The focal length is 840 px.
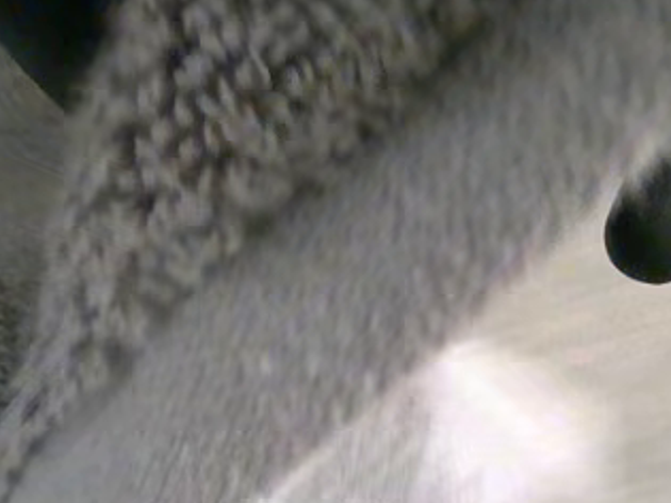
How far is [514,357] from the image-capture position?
0.528 metres

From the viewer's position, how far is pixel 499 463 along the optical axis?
0.533m

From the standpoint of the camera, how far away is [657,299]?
0.495 metres

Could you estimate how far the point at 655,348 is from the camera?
0.495 meters

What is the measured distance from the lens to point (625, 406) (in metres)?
0.502

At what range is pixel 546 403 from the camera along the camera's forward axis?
521 mm

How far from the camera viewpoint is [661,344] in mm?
494
